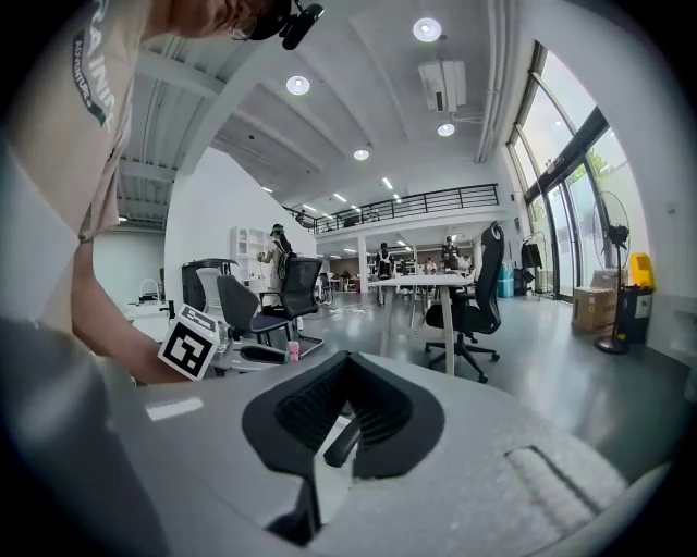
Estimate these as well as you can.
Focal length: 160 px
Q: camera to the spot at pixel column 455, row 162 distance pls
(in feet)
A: Roughly 14.7 ft.
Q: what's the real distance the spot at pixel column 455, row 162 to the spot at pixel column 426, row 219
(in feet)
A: I'd say 8.0 ft.
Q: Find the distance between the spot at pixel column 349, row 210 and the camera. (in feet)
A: 22.1 ft.
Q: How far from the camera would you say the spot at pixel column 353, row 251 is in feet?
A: 23.0 ft or so.
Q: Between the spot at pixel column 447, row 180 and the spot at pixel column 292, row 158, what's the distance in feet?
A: They're about 19.2 ft apart.
